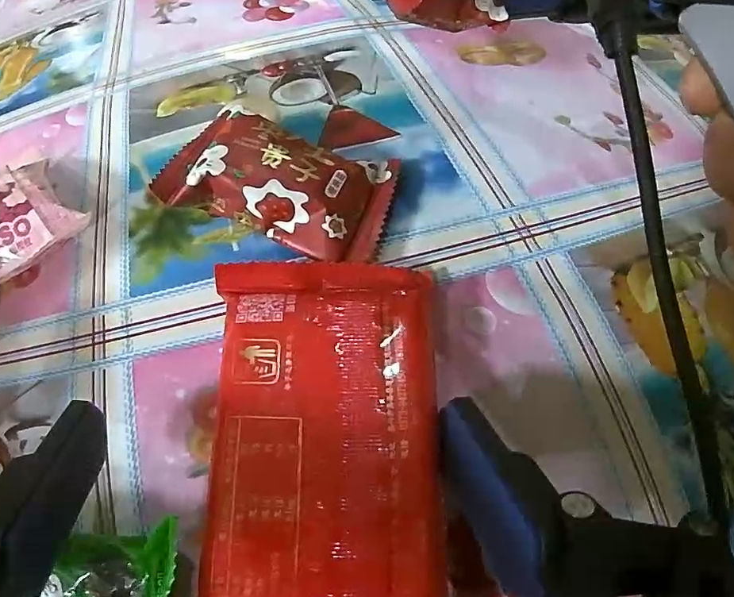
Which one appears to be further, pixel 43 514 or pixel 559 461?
pixel 559 461

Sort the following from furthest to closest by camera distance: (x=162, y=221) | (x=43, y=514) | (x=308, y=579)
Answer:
(x=162, y=221) → (x=308, y=579) → (x=43, y=514)

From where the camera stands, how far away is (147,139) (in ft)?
0.61

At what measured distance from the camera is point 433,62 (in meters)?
0.22

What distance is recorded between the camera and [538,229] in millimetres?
164

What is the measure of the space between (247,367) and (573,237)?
119 mm

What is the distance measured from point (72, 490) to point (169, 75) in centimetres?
20.6

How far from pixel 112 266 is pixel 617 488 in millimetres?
174

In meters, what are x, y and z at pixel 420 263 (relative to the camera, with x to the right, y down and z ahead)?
(0.017, -0.011, 0.154)

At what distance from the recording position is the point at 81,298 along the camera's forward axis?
0.470 feet

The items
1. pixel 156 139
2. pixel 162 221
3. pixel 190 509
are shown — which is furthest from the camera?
pixel 156 139

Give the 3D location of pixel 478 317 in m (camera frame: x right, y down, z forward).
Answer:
(0.034, 0.006, 0.145)

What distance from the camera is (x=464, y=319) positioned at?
14.4cm

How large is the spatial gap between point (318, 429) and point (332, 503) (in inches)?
0.67

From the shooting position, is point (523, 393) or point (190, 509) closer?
point (190, 509)

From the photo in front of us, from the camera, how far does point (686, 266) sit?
0.16 meters

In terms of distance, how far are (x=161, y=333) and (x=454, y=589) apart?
4.32 inches

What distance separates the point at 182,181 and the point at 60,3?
31.0 centimetres

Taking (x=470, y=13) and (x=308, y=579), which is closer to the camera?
(x=308, y=579)

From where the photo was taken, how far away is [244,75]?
21.0cm

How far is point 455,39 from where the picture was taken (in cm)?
23.2

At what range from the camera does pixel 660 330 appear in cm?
14.3

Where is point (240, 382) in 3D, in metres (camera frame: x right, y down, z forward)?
(-0.030, 0.020, 0.112)
